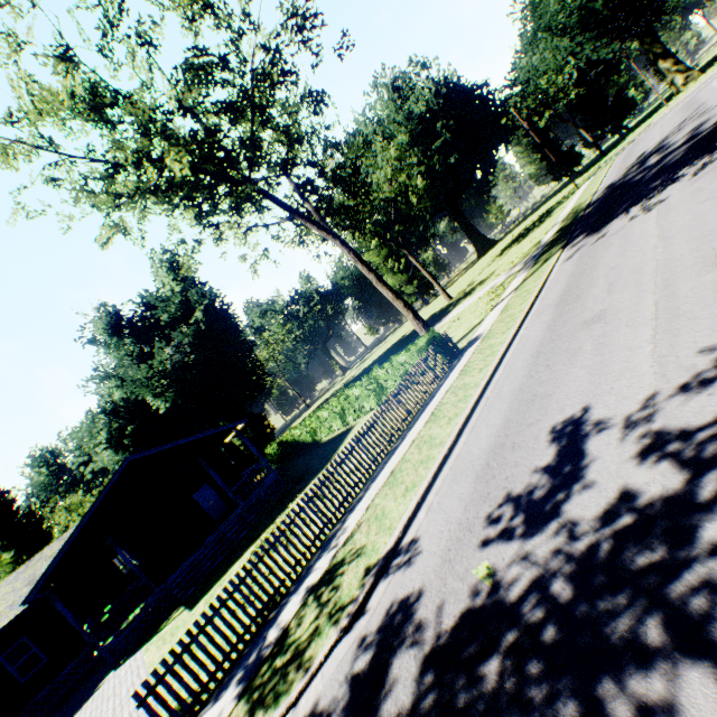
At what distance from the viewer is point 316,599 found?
7.29 m

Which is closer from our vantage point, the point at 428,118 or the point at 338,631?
the point at 338,631

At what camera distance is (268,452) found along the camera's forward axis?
31.4m

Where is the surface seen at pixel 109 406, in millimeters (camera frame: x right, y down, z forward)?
(-23467, 4482, 33750)

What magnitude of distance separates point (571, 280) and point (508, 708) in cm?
1332

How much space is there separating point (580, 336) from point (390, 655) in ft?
25.5

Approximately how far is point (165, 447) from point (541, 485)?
18175 millimetres

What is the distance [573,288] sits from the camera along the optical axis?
12.3 m

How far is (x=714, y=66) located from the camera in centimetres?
4575

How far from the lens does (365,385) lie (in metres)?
19.0

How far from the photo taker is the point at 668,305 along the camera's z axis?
23.0 feet

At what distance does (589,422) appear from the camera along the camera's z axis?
229 inches

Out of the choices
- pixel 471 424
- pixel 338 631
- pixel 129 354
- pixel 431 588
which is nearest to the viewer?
pixel 431 588

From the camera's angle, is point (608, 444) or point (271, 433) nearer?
point (608, 444)

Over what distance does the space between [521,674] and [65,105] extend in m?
19.3

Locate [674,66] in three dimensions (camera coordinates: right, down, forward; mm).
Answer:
(43782, -40372, 49594)

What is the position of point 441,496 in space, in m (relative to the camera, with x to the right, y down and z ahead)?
(1.70, 2.82, 7.30)

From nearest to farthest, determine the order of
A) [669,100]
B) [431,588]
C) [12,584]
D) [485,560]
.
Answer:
[485,560] < [431,588] < [12,584] < [669,100]

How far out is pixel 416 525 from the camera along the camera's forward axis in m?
7.10

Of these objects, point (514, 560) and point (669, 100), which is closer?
point (514, 560)

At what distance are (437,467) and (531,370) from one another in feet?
11.7

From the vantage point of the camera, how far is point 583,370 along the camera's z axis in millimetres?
7328

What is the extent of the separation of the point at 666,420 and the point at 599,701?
134 inches
